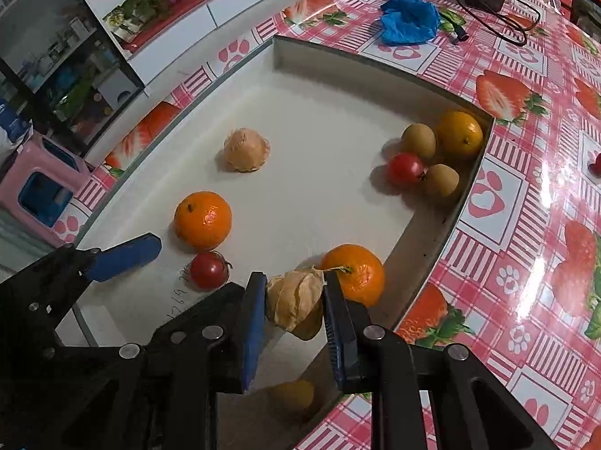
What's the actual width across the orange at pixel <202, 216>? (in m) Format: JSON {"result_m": 0.035}
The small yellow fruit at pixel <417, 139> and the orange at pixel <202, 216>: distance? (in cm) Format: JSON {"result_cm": 14.1}
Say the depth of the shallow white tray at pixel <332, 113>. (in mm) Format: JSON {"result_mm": 212}
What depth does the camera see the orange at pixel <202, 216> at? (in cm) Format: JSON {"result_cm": 15.6}
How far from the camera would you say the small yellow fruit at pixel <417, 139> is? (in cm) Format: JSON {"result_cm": 16.2}
